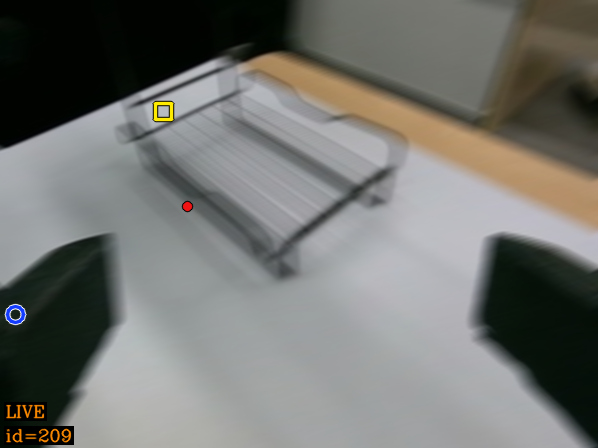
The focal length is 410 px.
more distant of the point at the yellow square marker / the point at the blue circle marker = the point at the yellow square marker
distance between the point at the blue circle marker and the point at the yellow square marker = 44 centimetres
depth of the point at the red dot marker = 35 centimetres
